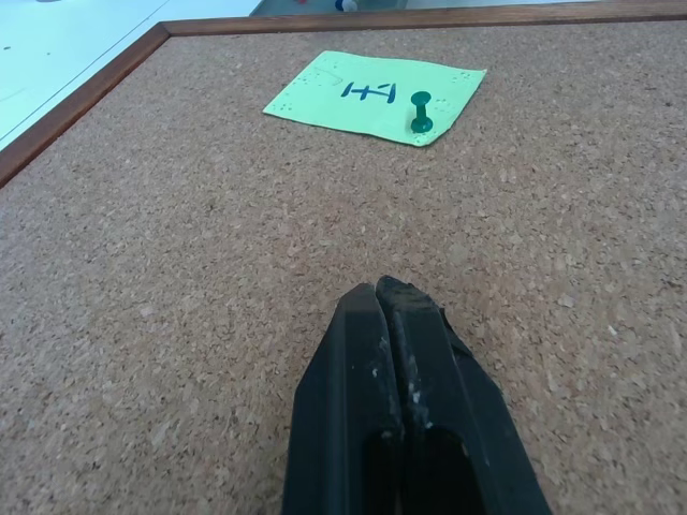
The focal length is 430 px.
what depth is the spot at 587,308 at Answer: About 98 mm.
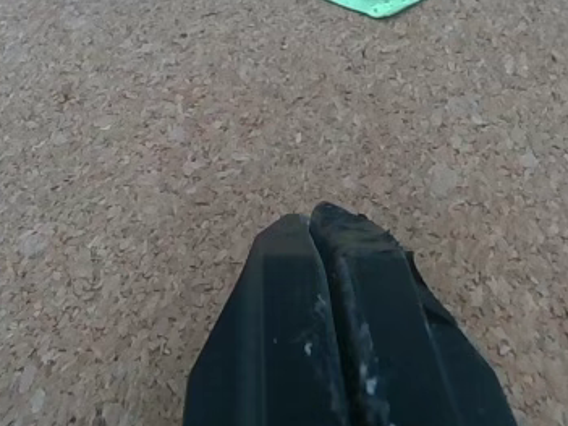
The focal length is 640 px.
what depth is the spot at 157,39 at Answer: About 146 mm.
